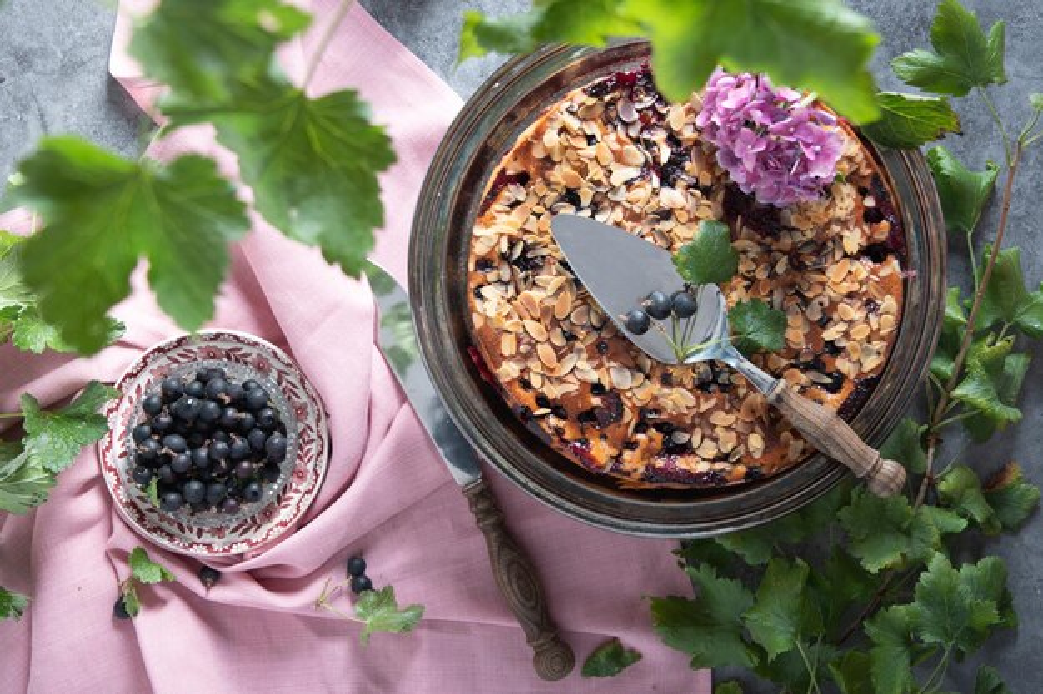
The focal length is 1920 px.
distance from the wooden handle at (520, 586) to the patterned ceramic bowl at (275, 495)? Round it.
6 inches
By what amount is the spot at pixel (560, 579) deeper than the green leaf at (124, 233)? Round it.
20 inches
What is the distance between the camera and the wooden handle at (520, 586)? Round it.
46 inches
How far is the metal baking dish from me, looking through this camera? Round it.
43 inches
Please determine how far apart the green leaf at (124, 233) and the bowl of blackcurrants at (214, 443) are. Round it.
20 inches
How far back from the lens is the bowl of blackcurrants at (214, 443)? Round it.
46 inches
